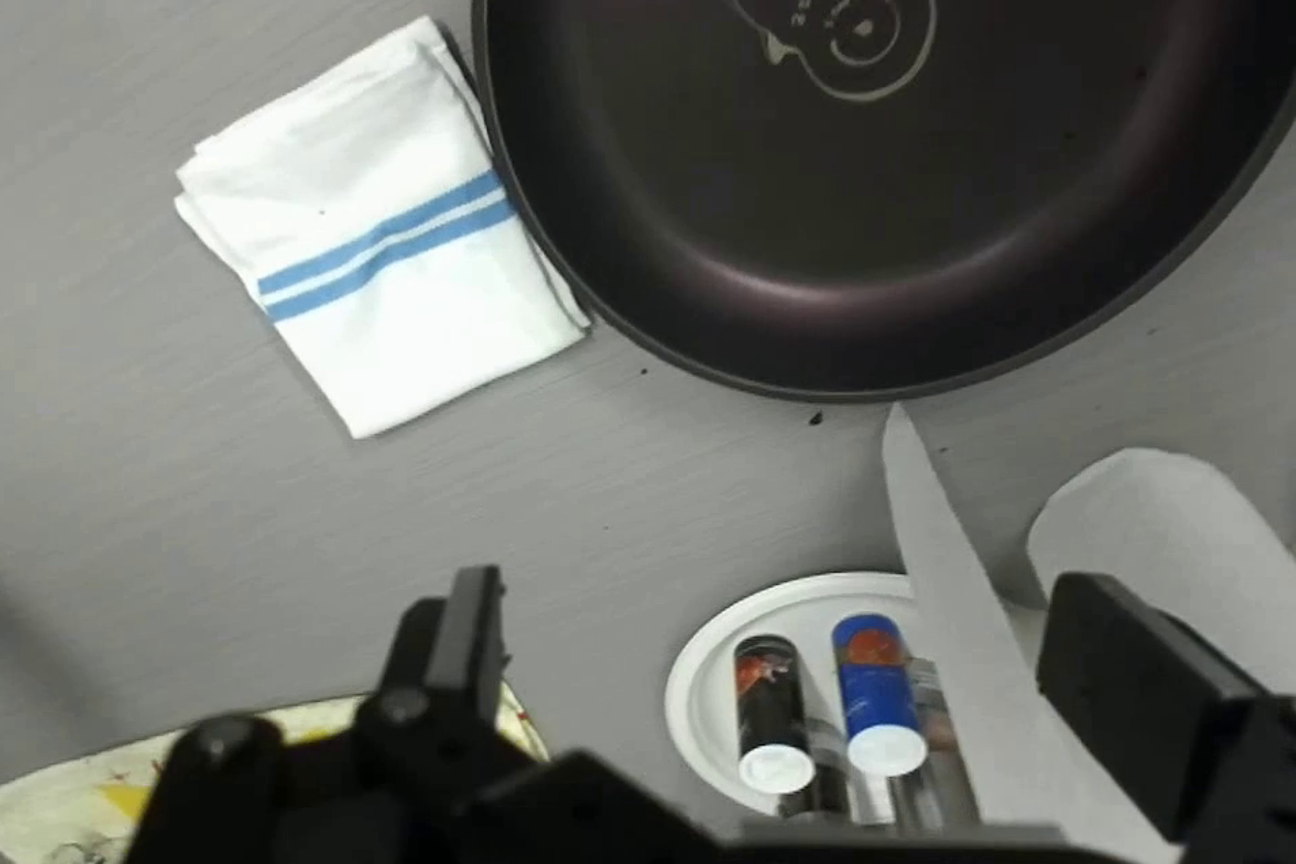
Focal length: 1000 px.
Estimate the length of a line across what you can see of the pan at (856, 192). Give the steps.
True span ~ 28.4 cm
Edges: (512, 200), (1236, 200)
Span in the image = 1236 - 512 = 724 px
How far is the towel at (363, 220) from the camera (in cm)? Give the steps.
True span ~ 16.2 cm
Edges: (292, 92), (459, 393)
Span in the image = sqrt((459 - 292)**2 + (393 - 92)**2) = 344 px
Depth = focal length * true span / span in the image = 1000 * 16.2 / 344 = 47.1 cm
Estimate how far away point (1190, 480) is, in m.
0.48
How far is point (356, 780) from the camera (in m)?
0.11
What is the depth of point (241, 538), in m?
0.62
